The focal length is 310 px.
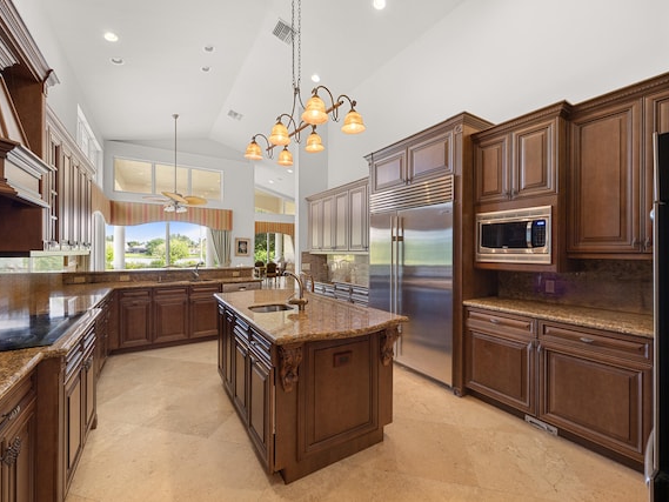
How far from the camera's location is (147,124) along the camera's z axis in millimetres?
7061

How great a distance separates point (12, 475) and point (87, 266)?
4.98 meters

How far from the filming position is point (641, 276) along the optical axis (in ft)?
7.83

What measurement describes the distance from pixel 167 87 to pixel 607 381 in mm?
6915

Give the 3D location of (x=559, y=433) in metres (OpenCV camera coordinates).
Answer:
(1.65, 1.34, 2.33)

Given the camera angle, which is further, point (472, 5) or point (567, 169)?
point (472, 5)

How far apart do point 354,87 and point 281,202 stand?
6945mm

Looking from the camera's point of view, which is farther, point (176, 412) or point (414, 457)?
point (176, 412)

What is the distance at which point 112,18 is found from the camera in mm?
3467

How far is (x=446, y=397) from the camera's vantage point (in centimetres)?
294

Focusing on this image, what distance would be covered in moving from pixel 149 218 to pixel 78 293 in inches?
210

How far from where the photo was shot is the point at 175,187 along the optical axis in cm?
860

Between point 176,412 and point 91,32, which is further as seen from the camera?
point 91,32

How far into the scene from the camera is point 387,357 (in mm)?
2164

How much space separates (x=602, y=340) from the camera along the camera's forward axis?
210cm

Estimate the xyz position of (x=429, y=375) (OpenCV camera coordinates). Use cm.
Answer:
(97, 127, 323)

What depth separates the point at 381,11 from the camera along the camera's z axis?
366cm

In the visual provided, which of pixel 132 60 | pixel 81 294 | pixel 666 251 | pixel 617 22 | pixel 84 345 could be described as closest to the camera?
pixel 666 251

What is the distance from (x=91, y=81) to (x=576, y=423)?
7.07 metres

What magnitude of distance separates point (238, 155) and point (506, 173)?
8300mm

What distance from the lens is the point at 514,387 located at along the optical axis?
8.46 ft

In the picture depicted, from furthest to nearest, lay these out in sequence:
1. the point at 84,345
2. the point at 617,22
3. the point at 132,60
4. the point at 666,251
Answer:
1. the point at 132,60
2. the point at 617,22
3. the point at 84,345
4. the point at 666,251

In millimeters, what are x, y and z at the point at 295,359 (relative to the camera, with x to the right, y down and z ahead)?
(-221, 610, 1769)
